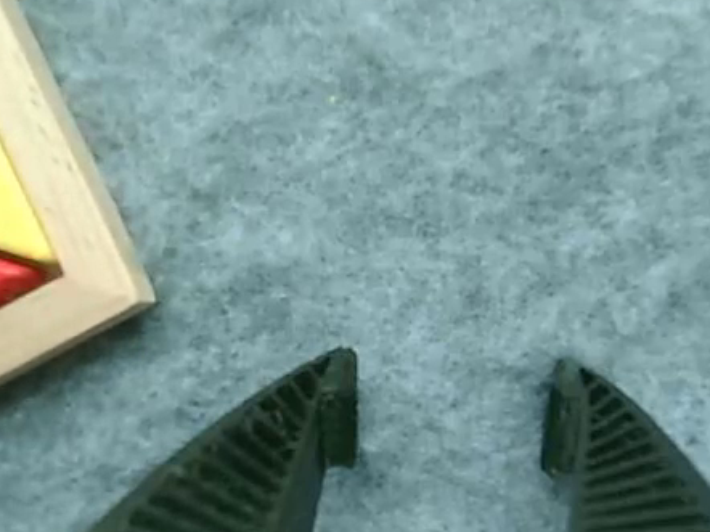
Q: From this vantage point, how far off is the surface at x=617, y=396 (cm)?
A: 10.6 centimetres.
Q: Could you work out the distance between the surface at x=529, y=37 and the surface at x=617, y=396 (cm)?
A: 6.1 centimetres.
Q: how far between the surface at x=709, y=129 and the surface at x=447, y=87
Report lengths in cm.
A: 4.5 centimetres.
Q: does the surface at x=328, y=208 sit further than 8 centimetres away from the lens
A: Yes.
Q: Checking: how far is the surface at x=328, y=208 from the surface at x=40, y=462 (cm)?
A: 6.5 centimetres.
